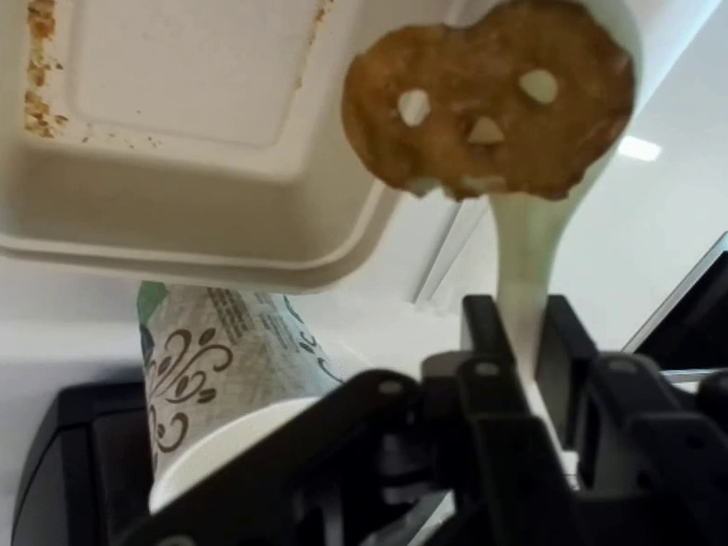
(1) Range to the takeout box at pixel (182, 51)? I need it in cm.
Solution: The distance between the camera and the takeout box at pixel (182, 51) comes out to 25.2 cm.
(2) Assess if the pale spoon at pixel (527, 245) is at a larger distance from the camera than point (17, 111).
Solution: no
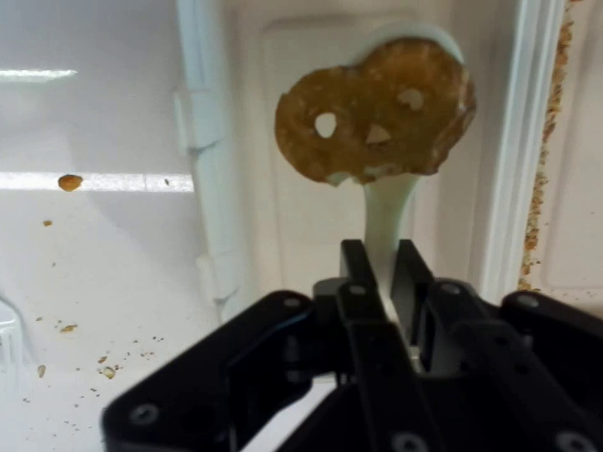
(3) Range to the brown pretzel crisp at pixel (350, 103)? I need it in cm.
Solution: The distance between the camera and the brown pretzel crisp at pixel (350, 103) comes out to 13.7 cm.
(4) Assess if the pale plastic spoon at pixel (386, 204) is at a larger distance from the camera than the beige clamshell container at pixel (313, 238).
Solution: no
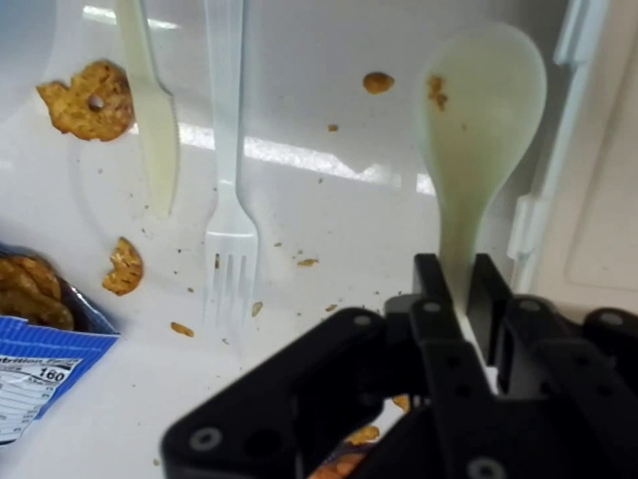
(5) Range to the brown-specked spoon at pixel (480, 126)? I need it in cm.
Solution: The distance between the camera and the brown-specked spoon at pixel (480, 126) comes out to 15.0 cm.
